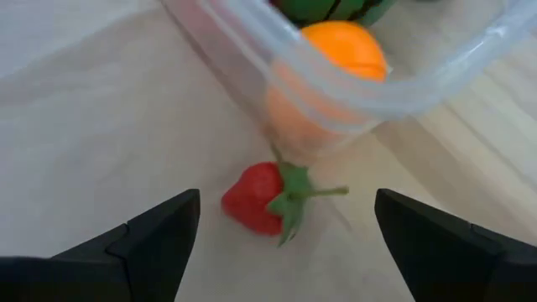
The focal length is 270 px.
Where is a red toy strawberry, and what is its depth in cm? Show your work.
Location: (263, 200)
Opposite edges: (263, 233), (300, 167)
Span in pixels = √((300 − 263)² + (233 − 167)²) = 76 px
True span ≈ 3.5 cm
Depth = focal length × true span / span in pixels = 270 × 3.5 / 76 = 12.4 cm
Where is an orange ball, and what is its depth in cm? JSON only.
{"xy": [341, 40], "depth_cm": 11.2}
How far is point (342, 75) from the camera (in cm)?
7.0
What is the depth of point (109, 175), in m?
0.138
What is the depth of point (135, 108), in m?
0.152
